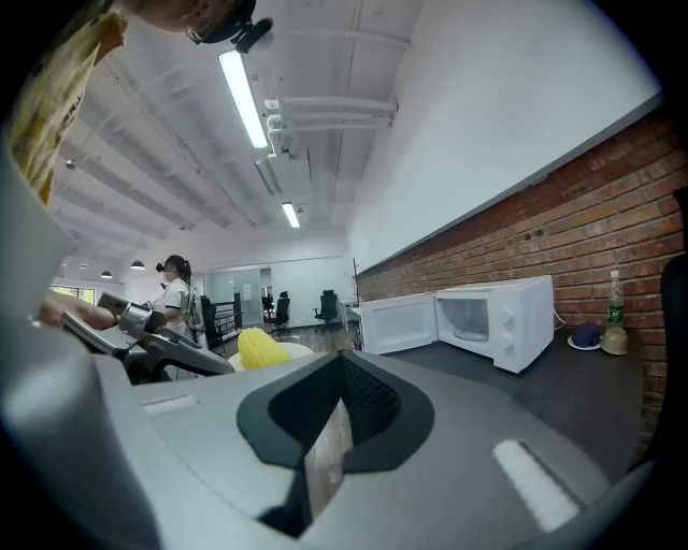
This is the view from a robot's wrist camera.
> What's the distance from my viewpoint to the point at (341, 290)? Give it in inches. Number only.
190.4
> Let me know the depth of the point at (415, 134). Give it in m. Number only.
1.090
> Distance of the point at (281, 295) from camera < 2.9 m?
no
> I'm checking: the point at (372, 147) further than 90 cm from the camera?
yes
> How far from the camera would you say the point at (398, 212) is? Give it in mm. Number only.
1677
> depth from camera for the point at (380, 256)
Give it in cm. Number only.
242.4
